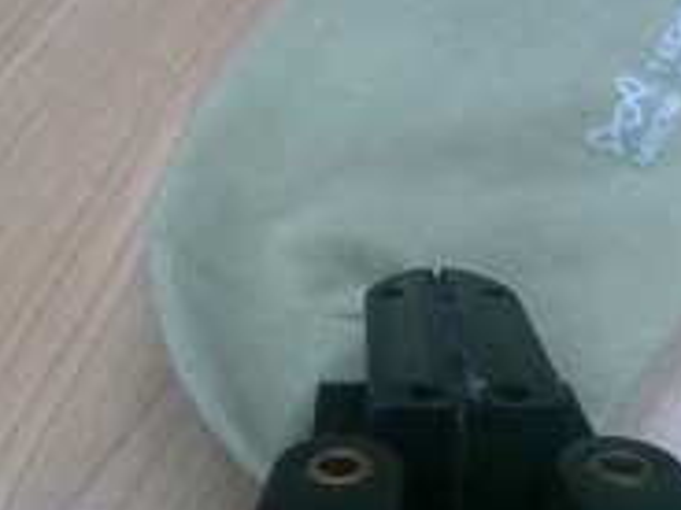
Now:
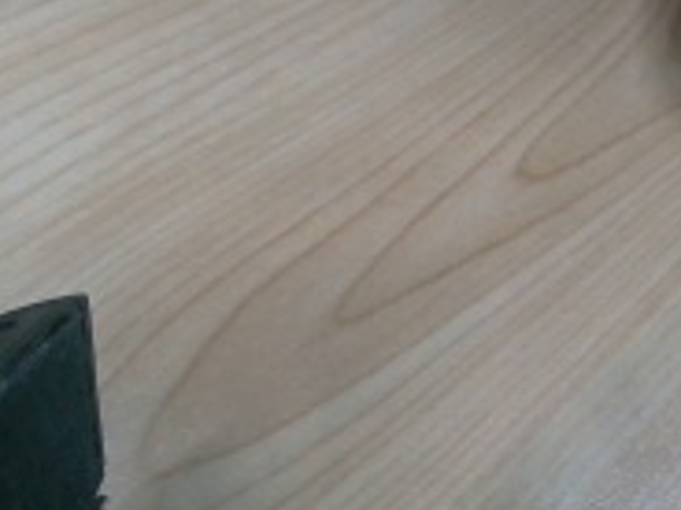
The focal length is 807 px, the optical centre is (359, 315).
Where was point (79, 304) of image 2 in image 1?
on the gripper
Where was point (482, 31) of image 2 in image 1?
out of view
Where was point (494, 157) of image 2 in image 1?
out of view
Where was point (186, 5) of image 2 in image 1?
out of view
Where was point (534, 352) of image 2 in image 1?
out of view
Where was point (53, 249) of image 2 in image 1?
out of view
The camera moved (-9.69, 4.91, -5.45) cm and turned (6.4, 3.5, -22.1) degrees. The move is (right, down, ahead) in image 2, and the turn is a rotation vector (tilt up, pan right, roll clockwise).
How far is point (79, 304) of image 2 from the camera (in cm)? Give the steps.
Same point in image 1: it moves with the camera, so can't triangulate
Estimated depth ≈ 8.8 cm
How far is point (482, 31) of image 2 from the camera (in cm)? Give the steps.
Same point in image 1: out of view, so can't triangulate
Estimated depth ≈ 17.7 cm
